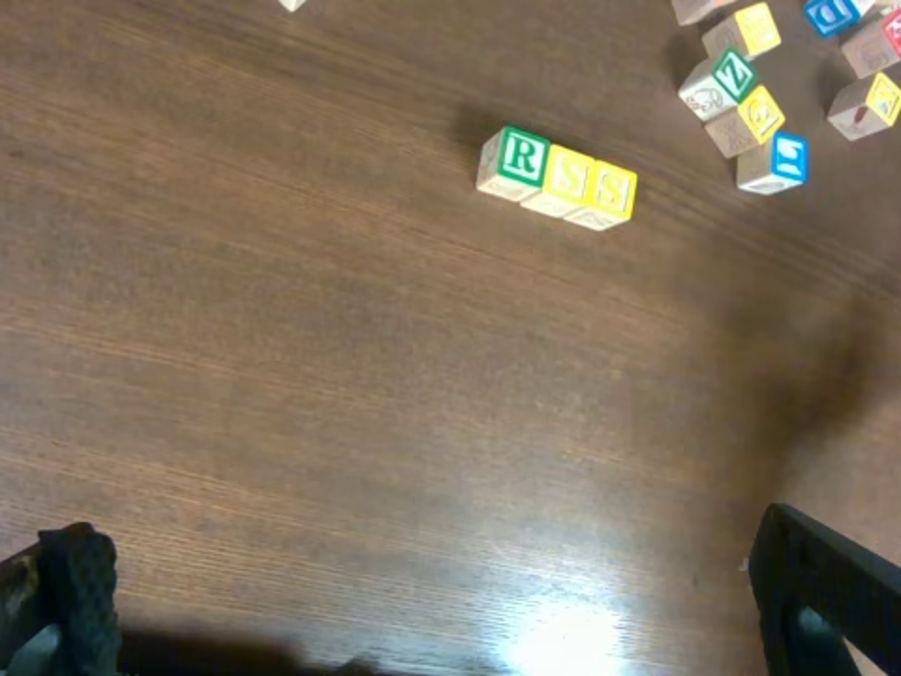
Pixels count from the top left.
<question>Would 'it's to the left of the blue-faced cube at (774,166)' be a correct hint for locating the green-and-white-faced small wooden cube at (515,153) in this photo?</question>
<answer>yes</answer>
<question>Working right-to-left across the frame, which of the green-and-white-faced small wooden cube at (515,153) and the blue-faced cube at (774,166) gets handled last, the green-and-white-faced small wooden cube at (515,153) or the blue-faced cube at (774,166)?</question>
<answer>the green-and-white-faced small wooden cube</answer>
